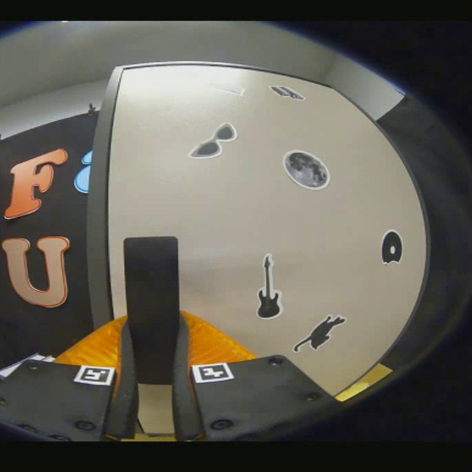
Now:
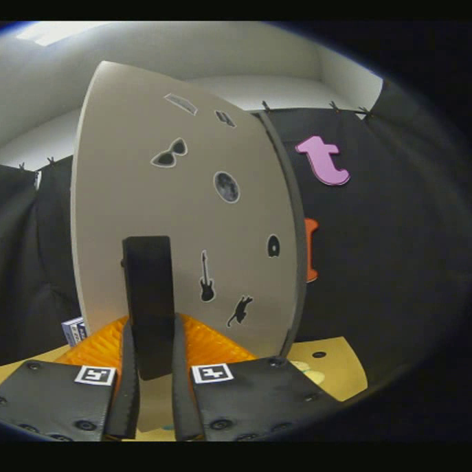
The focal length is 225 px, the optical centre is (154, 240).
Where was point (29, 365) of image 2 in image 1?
on the gripper
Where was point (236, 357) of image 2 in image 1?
on the gripper
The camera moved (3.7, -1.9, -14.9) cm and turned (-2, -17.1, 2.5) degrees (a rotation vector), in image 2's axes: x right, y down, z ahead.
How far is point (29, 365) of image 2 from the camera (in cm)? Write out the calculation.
Same point in image 1: it moves with the camera, so can't triangulate
Estimated depth ~ 6.2 cm
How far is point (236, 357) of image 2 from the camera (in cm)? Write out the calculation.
Same point in image 1: it moves with the camera, so can't triangulate
Estimated depth ~ 7.9 cm
